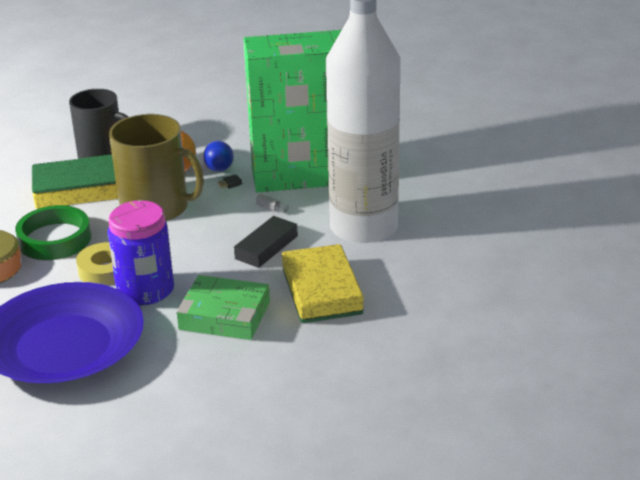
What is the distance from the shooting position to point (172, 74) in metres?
1.93

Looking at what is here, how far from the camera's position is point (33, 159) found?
1709mm

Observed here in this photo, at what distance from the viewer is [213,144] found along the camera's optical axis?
1.65m

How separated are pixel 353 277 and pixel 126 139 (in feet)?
1.26

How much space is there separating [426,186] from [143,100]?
0.50m

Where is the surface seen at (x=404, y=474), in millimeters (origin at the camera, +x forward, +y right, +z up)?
(1170, 83, -229)

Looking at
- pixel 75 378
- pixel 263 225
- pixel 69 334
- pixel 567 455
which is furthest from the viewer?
pixel 263 225

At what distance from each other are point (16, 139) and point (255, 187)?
395mm

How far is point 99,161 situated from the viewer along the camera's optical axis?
1.64 metres

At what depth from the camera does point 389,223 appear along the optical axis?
1.51 meters

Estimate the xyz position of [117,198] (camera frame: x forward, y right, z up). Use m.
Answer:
(1.610, -0.272, 0.056)

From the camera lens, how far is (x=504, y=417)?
123.5 cm

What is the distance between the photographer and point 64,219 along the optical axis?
1.56m

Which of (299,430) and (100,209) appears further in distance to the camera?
(100,209)

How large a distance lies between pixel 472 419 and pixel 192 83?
87.3 centimetres

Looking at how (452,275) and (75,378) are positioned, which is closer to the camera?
(75,378)

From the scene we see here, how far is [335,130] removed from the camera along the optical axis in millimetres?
1441
